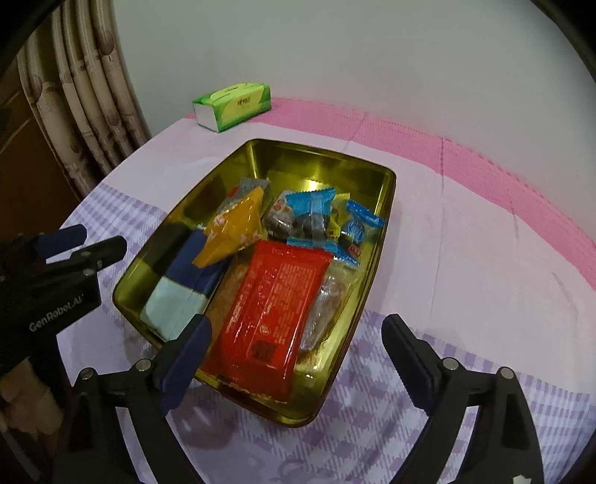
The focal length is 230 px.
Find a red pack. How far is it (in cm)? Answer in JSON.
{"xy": [272, 305], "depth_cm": 14.8}
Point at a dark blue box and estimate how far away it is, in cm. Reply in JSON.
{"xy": [186, 268], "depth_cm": 18.8}
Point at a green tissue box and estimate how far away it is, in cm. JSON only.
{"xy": [235, 104], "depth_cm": 35.1}
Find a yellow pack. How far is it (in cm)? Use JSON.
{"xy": [238, 227], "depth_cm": 17.0}
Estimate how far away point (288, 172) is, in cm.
27.4
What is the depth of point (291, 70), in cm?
38.9
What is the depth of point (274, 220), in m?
0.208
